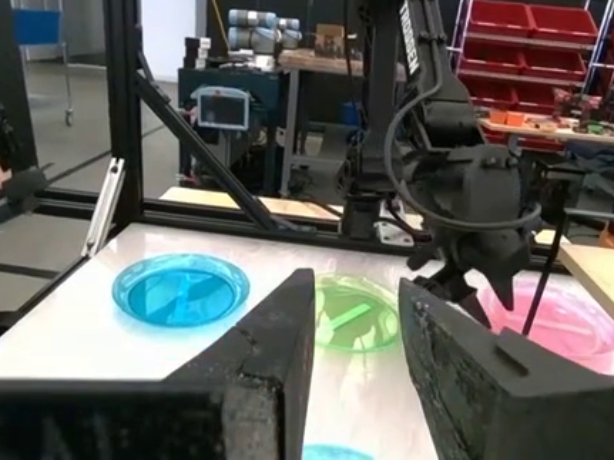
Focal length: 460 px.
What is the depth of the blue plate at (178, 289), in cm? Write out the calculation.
True size: about 15.1 cm
Edge pixels: (113, 290), (248, 290)
Size in the image = 248 - 113 = 135 px
Depth = focal length * true size / size in the image = 460 * 15.1 / 135 = 51.5 cm
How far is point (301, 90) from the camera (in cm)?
273.1
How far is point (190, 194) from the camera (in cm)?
82.1
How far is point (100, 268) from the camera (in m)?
0.574
